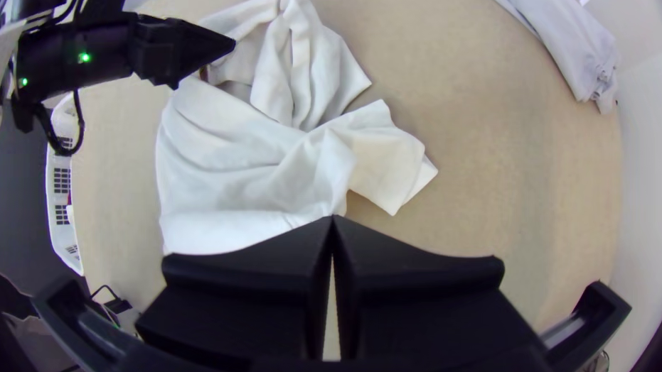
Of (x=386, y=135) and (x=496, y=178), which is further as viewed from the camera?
(x=496, y=178)

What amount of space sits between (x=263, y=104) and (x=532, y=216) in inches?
12.57

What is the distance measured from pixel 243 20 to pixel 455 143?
0.248 metres

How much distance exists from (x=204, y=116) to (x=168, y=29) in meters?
0.089

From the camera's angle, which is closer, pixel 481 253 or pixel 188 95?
pixel 188 95

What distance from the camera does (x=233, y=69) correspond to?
19.1cm

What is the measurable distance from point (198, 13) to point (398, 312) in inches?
17.38

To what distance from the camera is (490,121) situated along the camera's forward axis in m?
0.225

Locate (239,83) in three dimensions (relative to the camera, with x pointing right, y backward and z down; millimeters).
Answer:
(-83, -195, -91)

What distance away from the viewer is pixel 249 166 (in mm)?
190

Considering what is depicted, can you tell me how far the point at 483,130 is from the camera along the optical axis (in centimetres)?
22.8

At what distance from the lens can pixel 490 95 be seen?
0.732 ft

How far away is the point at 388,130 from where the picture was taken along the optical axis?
0.672 feet

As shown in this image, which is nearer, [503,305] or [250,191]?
[503,305]

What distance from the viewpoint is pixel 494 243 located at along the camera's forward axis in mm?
232

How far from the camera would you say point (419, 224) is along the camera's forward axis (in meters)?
0.245

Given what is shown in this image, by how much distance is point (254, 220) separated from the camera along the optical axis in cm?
18.6

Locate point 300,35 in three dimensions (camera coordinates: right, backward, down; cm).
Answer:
(-2.7, -18.2, -13.0)

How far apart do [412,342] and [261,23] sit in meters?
0.237

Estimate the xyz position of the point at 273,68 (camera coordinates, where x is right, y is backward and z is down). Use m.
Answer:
(-0.048, -0.179, -0.095)

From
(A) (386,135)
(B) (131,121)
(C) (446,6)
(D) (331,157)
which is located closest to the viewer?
(D) (331,157)

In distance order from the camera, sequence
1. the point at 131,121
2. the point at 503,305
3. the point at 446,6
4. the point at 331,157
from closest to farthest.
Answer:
the point at 503,305 < the point at 331,157 < the point at 446,6 < the point at 131,121

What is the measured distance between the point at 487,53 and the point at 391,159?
0.632 ft
